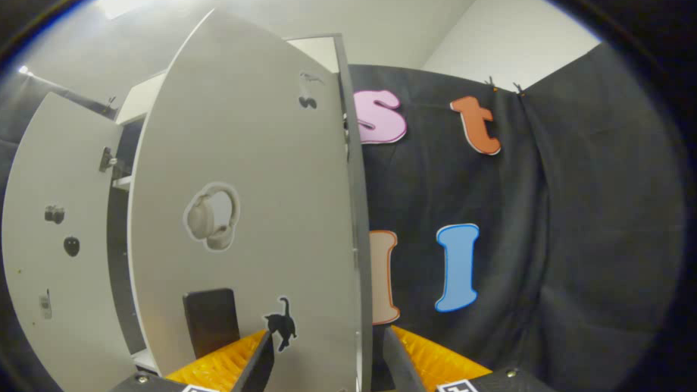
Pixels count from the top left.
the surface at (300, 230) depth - 23.7cm
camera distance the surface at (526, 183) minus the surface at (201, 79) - 60.3cm
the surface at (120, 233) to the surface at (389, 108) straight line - 84.8cm
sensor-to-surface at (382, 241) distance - 68.6cm
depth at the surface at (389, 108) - 76.6cm
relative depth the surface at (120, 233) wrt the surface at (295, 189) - 9.6cm
